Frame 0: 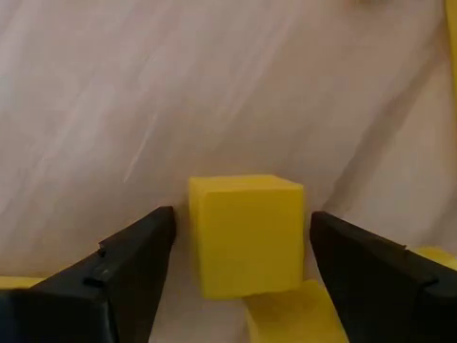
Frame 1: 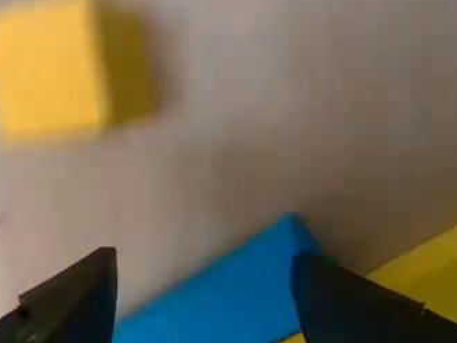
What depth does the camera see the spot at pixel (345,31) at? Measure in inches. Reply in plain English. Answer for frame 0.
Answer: The estimated depth of the spot at pixel (345,31) from the camera is 4.4 in.
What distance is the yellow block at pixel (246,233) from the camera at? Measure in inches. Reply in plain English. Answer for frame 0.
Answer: The yellow block at pixel (246,233) has a depth from the camera of 3.2 in.
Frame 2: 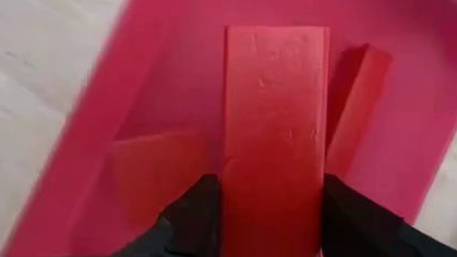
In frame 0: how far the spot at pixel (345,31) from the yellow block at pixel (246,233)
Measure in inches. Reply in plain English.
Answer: The spot at pixel (345,31) and the yellow block at pixel (246,233) are 3.2 in apart.
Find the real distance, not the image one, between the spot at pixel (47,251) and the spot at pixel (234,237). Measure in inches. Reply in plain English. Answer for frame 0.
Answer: The spot at pixel (47,251) and the spot at pixel (234,237) are 2.5 in apart.
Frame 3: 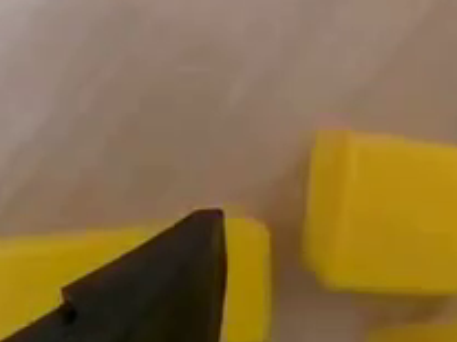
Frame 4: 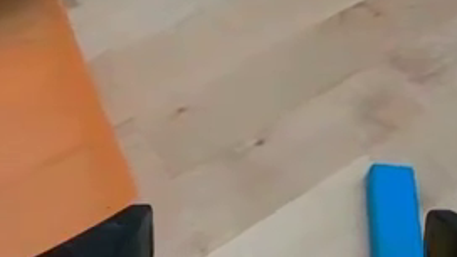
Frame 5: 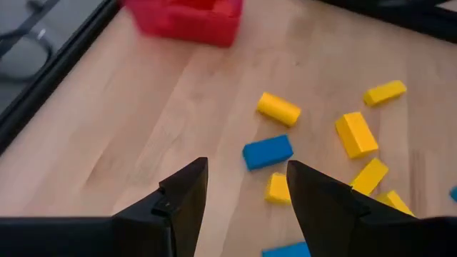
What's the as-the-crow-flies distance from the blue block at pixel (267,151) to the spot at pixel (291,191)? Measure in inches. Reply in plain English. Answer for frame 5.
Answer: Between the blue block at pixel (267,151) and the spot at pixel (291,191), the distance is 7.5 in.
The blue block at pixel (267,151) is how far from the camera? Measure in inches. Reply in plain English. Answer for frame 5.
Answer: The estimated depth of the blue block at pixel (267,151) from the camera is 11.8 in.
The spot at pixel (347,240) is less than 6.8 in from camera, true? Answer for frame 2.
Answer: Yep
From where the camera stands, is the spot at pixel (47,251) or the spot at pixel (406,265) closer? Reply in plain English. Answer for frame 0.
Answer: Looking at the spot at pixel (47,251) and the spot at pixel (406,265), what sits nearer the lens is the spot at pixel (406,265).
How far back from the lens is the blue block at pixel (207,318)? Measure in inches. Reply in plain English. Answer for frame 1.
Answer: The blue block at pixel (207,318) appears at a camera distance of 4.5 in.
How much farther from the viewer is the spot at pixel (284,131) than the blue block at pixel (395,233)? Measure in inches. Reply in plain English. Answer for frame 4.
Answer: The depth offset of the spot at pixel (284,131) relative to the blue block at pixel (395,233) is 1.7 in.
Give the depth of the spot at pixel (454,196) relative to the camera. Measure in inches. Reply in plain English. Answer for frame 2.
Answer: The spot at pixel (454,196) sits 8.3 in from the camera.
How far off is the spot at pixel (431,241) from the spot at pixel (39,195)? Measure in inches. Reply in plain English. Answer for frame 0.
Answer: From the spot at pixel (39,195) to the spot at pixel (431,241) it is 5.9 in.
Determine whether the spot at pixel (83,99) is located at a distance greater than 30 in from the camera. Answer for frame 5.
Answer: Nope
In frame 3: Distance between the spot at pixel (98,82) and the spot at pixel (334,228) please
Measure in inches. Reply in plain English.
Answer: As the crow flies, the spot at pixel (98,82) to the spot at pixel (334,228) is 2.3 in.
